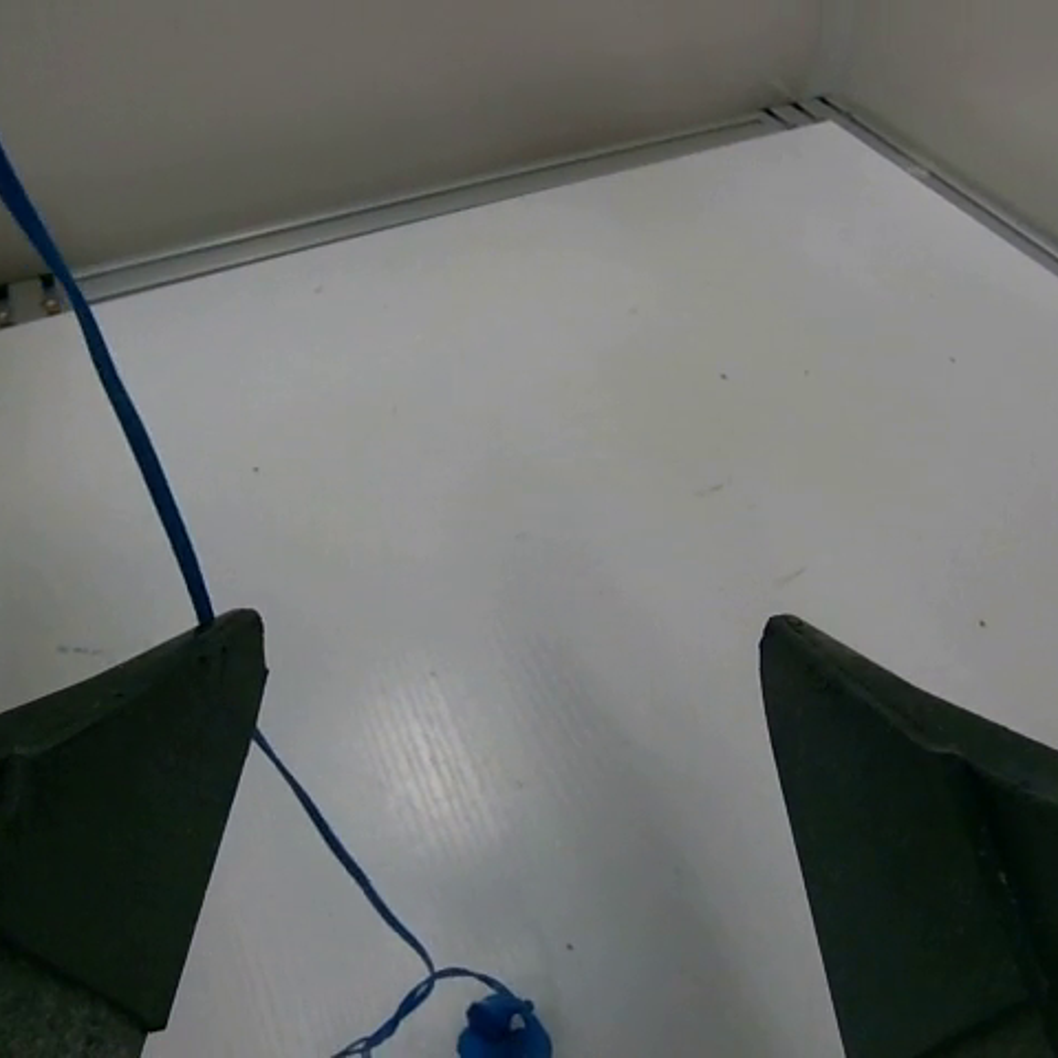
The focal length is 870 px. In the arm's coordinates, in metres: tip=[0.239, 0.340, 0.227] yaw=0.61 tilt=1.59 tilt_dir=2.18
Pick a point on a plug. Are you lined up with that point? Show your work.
Plug: pixel (501, 1028)
Going straight down, the gripper lands at: (521, 966)
Offset right in the picture ~ -0.007 m
Offset up in the picture ~ -0.020 m
Picture right, in the arm's axes = (cos(yaw), sin(yaw)) = (cos(0.61), sin(0.61)) = (0.820, 0.573)
Picture up, in the arm's axes = (-sin(yaw), cos(yaw)) = (-0.573, 0.820)
Move = offset right * picture right + offset up * picture up = -0.007 * (0.820, 0.573) + (-0.020) * (-0.573, 0.820) = (0.006, -0.020) m
New position = tip + move = (0.239, 0.340) + (0.006, -0.020) = (0.245, 0.320) m
Distance to move = sqrt(0.006**2 + (-0.020)**2) = 0.021 m
Lined up (within 0.02 m)? 0.021 >= 0.02, so no
